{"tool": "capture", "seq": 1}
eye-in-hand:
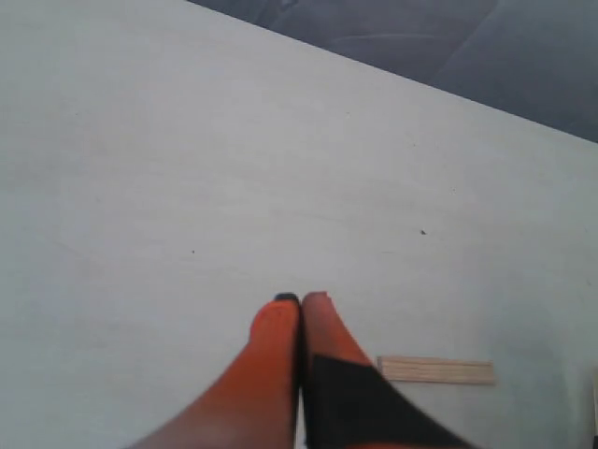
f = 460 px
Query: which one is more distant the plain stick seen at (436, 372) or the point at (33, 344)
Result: plain stick seen at (436, 372)
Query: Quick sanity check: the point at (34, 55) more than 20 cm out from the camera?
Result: Yes.
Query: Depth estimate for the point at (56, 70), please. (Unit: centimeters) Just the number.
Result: 38.3
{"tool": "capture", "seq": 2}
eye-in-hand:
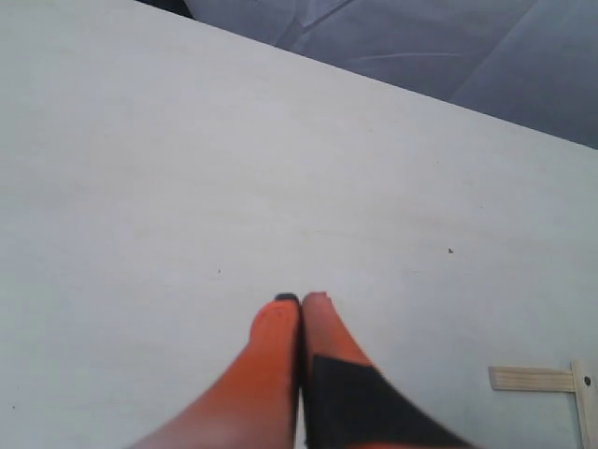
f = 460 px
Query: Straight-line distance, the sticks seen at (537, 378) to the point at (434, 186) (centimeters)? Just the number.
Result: 19.6
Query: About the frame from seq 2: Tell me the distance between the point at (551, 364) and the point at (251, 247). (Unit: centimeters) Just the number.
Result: 29.2
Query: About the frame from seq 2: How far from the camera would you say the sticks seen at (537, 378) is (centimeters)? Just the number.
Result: 40.2
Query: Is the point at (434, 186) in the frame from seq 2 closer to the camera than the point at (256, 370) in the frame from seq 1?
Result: No.
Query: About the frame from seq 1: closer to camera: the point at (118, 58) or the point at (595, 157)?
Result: point at (118, 58)
